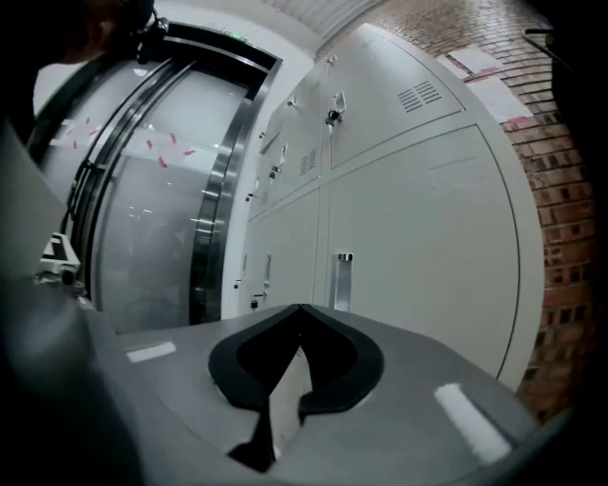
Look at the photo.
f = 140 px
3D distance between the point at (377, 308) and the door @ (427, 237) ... 11.4 centimetres
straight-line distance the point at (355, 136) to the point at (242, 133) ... 89.5 centimetres
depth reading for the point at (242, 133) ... 78.5 centimetres
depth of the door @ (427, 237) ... 14.1 centimetres
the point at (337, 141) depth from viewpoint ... 29.4 centimetres
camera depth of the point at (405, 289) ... 15.3 centimetres
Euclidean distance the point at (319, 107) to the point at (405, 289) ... 56.7 centimetres
